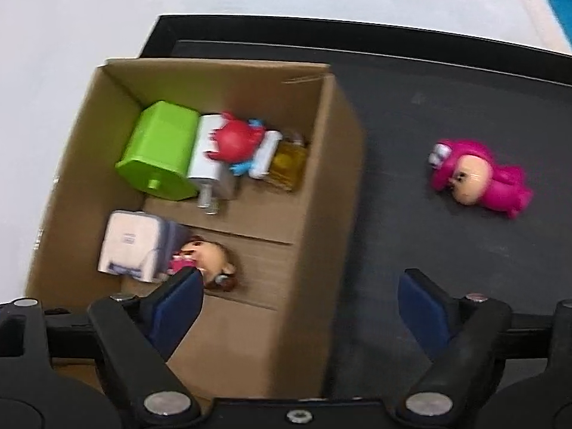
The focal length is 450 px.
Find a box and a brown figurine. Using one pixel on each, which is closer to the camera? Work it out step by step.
Box: at (288, 312), depth ≈ 19.0 cm
Brown figurine: at (205, 255), depth ≈ 27.2 cm
Depths: 19.0 < 27.2
Answer: box
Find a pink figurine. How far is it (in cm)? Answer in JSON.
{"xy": [464, 166], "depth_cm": 25.8}
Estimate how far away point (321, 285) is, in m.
0.224
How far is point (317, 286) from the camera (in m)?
0.219
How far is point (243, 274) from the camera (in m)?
0.291
